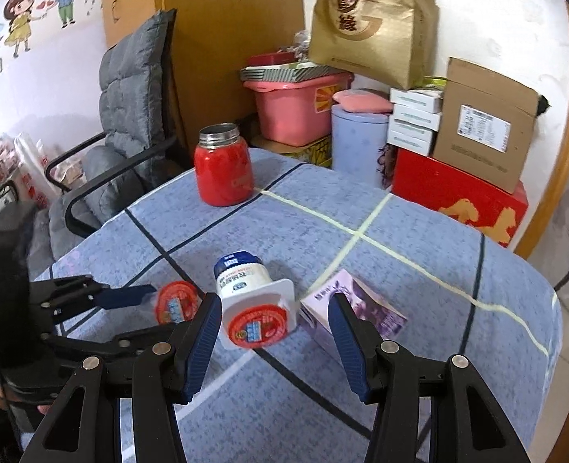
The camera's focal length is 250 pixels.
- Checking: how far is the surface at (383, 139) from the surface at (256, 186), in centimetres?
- about 43.3 centimetres
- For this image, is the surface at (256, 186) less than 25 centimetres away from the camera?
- no
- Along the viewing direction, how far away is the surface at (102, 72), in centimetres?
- about 46.2 centimetres
